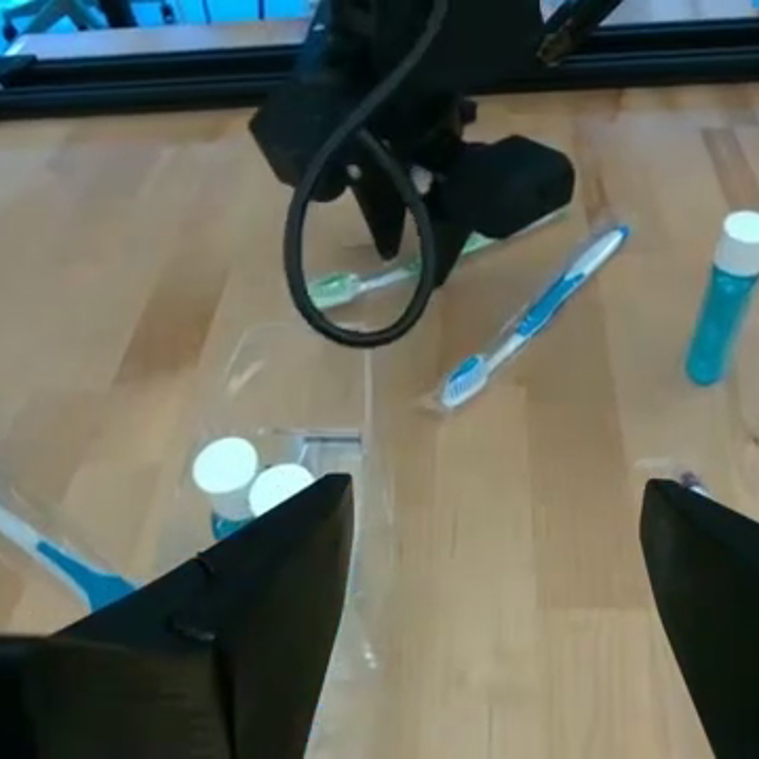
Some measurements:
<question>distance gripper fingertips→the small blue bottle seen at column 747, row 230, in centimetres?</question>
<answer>24.5cm.</answer>
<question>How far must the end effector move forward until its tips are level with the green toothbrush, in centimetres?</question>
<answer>31.6cm.</answer>
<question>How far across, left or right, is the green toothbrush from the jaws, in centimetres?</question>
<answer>Left 6.9cm.</answer>
